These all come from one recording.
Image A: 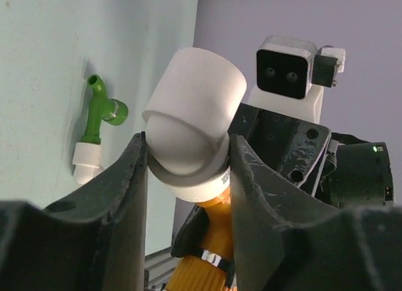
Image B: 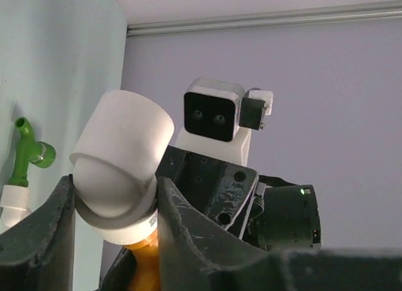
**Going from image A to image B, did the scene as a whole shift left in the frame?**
Yes.

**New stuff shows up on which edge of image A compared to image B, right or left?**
Left.

